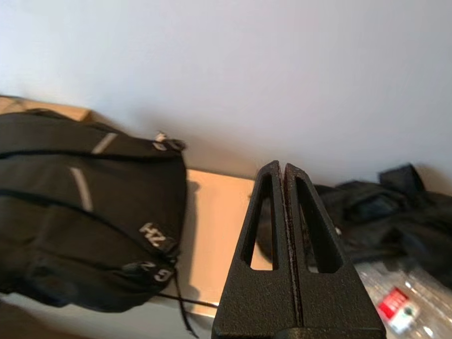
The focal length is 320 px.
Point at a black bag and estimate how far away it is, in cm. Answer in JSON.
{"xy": [61, 190], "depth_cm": 46.5}
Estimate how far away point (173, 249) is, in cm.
50.9
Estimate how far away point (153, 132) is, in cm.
76.4
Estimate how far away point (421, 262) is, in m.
0.60
